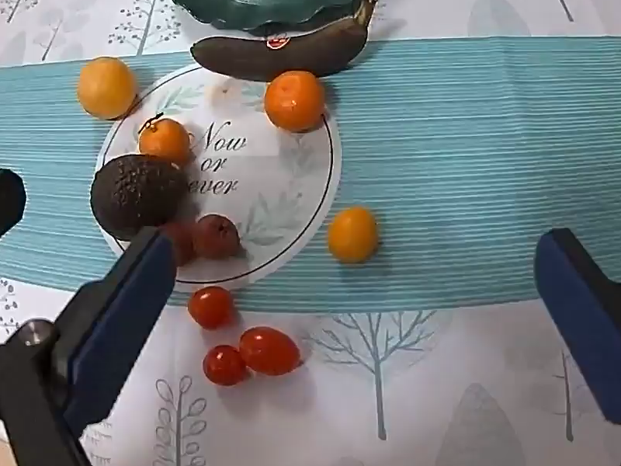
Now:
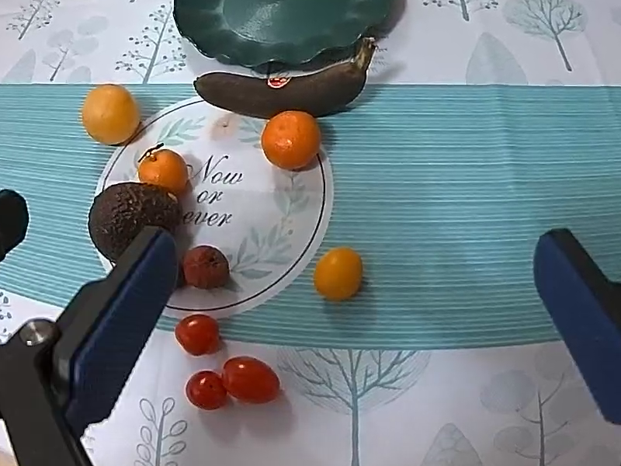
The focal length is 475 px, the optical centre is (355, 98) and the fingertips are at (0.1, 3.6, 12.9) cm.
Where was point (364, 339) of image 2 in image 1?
[383, 300]
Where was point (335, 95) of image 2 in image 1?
[337, 54]
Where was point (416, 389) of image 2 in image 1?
[439, 350]
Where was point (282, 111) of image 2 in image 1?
[283, 72]
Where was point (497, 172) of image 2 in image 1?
[507, 124]
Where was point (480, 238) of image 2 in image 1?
[494, 192]
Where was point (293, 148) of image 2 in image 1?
[297, 109]
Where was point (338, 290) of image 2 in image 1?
[352, 251]
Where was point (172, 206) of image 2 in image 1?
[176, 176]
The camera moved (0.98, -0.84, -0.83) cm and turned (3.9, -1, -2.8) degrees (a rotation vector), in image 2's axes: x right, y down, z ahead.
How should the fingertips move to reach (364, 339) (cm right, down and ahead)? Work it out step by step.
Same point in image 1: (383, 300)
Lens distortion: large, but it mostly cancels out here
Corrected for the turn = (383, 300) rotated by (-3.9, 1, 2.8) degrees = (381, 341)
Disparity in x = 381 - 364 = 17 px
Pixels from centre = 381 - 355 = 26 px
Depth = (focal length * move right - pixels from centre * move ahead) / disparity = (475 * 0.98 - 26 * (-0.83)) / 17 = (465.5 - (-21.58)) / 17 = 487.08 / 17 = 28.7 cm
Right of the camera ~ 0.6 cm
Down from the camera ~ 16.0 cm
Offset = (right, down, depth) - fingertips = (0.6, 16.0, 28.7) - (0.1, 3.6, 12.9) = (0.5, 12.4, 15.8) cm
Between the fingers? no
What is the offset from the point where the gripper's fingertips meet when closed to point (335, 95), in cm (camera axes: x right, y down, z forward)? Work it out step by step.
Same point in image 1: (337, 54)
Lens distortion: small
Corrected for the turn = (337, 54) rotated by (-3.9, 1, 2.8) degrees = (347, 86)
Disparity in x = 347 - 335 = 12 px
Pixels from centre = 347 - 355 = -8 px
Depth = (focal length * move right - pixels from centre * move ahead) / disparity = (475 * 0.98 - (-8) * (-0.83)) / 12 = (465.5 - 6.64) / 12 = 458.86 / 12 = 38.2 cm
Right of the camera = (x - centre x) * depth / focal length = (335 - 355) * 38.2 / 475 = -1.6 cm
Down from the camera = (y - centre y) * depth / focal length = (95 - 98) * 38.2 / 475 = -0.2 cm
Offset = (right, down, depth) - fingertips = (-1.6, -0.2, 38.2) - (0.1, 3.6, 12.9) = (-1.7, -3.8, 25.3) cm
Between the fingers? no
